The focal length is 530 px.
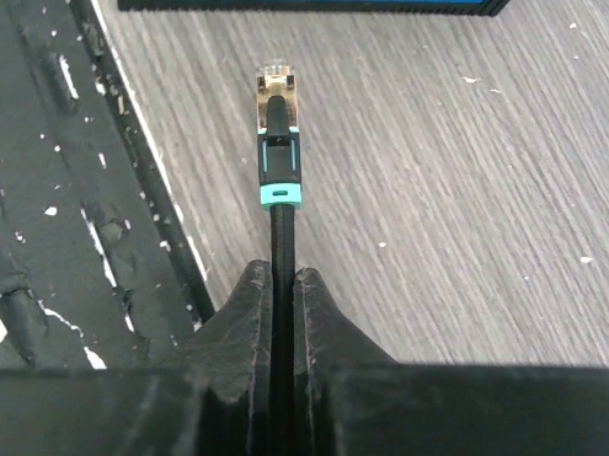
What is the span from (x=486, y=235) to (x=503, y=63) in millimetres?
68

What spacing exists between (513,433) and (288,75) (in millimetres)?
129

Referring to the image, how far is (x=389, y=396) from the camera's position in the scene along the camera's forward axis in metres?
0.034

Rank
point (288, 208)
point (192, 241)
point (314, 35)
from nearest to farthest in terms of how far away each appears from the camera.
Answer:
1. point (288, 208)
2. point (192, 241)
3. point (314, 35)

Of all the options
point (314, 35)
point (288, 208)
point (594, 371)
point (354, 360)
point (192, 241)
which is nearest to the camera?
point (594, 371)

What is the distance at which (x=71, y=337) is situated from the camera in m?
0.149

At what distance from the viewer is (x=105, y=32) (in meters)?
0.169

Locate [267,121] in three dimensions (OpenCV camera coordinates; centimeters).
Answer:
(-1.0, -2.9, 14.1)

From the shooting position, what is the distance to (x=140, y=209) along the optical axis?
0.161 meters

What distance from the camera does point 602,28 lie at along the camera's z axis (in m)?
0.214

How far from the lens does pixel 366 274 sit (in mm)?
173

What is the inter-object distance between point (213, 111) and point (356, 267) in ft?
0.225

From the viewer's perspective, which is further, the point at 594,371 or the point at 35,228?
the point at 35,228

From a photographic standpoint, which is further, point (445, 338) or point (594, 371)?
point (445, 338)

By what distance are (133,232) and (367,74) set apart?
0.316 feet

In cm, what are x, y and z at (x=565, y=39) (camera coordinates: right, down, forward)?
(10.3, -7.5, 20.9)

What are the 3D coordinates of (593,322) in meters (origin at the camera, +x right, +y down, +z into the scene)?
(0.102, 0.033, 0.188)

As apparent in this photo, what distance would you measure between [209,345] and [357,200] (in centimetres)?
9.9

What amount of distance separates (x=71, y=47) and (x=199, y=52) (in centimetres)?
4.0

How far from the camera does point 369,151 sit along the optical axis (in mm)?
181

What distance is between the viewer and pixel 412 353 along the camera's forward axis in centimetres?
17.2

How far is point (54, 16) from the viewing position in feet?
0.544

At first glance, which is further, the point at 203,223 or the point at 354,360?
the point at 203,223
